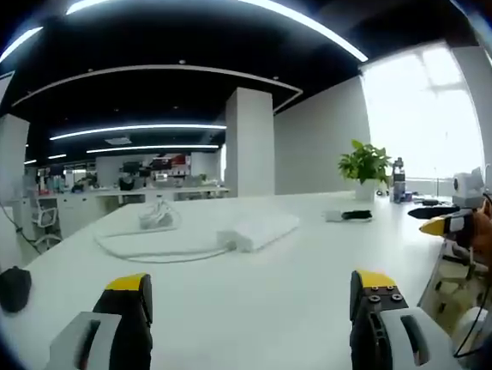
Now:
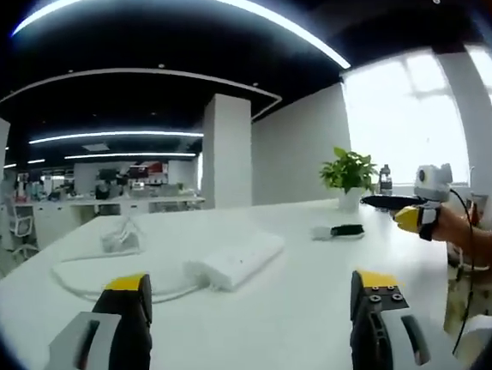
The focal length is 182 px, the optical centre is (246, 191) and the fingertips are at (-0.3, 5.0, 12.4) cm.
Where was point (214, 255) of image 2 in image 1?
[241, 226]
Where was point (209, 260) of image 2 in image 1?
[237, 229]
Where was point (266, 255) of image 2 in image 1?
[283, 229]
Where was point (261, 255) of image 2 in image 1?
[279, 229]
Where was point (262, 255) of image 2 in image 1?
[280, 229]
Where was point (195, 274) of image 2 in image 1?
[225, 240]
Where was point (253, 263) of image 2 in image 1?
[272, 234]
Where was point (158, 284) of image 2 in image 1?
[195, 246]
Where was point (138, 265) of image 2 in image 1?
[174, 238]
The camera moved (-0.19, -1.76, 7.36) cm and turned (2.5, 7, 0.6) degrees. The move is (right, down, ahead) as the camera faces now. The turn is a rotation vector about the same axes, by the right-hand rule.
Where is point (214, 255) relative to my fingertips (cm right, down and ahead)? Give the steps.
In image 1: (241, 226)
Lens distortion: too large to triangulate
Depth by eye: about 28.0 cm
Right of the camera: about -5.2 cm
Down from the camera: about 10.3 cm
From the fingertips = (right, down, depth) - fingertips = (-5.2, 10.3, 28.0) - (-0.3, 5.0, 12.4) = (-4.9, 5.3, 15.6) cm
If I closed now, would that point be between the fingertips? no
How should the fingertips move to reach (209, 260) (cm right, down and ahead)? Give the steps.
In image 1: (237, 229)
Lens distortion: too large to triangulate
Depth by eye: about 25.9 cm
Right of the camera: about -5.7 cm
Down from the camera: about 10.4 cm
From the fingertips = (right, down, depth) - fingertips = (-5.7, 10.4, 25.9) - (-0.3, 5.0, 12.4) = (-5.4, 5.4, 13.5) cm
If I closed now, would that point be between the fingertips? no
